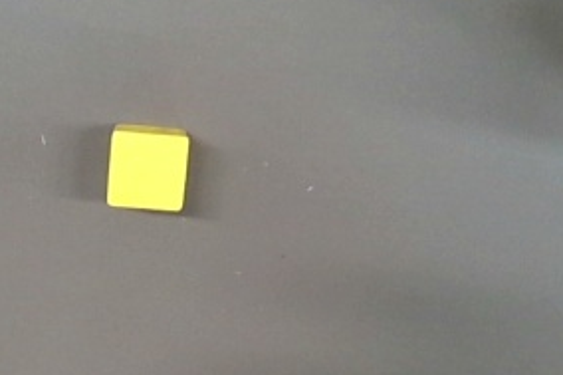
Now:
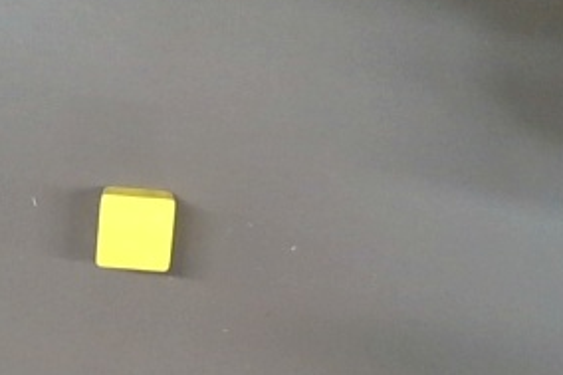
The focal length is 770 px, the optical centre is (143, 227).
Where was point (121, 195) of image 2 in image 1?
[133, 132]
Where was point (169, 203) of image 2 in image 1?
[182, 141]
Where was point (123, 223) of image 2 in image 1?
[135, 161]
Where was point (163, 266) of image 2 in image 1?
[176, 206]
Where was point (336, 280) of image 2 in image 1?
[353, 221]
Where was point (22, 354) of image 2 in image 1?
[31, 296]
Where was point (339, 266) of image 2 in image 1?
[358, 207]
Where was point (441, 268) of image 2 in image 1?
[462, 210]
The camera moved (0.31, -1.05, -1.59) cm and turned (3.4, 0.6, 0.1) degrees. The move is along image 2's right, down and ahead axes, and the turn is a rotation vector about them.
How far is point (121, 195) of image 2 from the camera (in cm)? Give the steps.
Same point in image 1: (133, 132)
Lens distortion: small
Without the rotation = (133, 132) rotated by (-3.4, -0.6, -0.1) degrees = (125, 178)
Parallax in y = 178 - 195 = -17 px
Pixels from centre = 178 - 227 = -49 px
Depth = (focal length * move down - pixels from centre * move ahead) / parallax = (770 * (-1.05) - (-49) * (-1.59)) / (-17) = (-808.5 - 77.91) / (-17) = -886.41 / (-17) = 52.1 cm
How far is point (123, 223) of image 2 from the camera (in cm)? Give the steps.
Same point in image 1: (135, 161)
Lens distortion: small
Without the rotation = (135, 161) rotated by (-3.4, -0.6, -0.1) degrees = (127, 207)
Parallax in y = 207 - 223 = -16 px
Pixels from centre = 207 - 227 = -20 px
Depth = (focal length * move down - pixels from centre * move ahead) / parallax = (770 * (-1.05) - (-20) * (-1.59)) / (-16) = (-808.5 - 31.8) / (-16) = -840.3 / (-16) = 52.5 cm
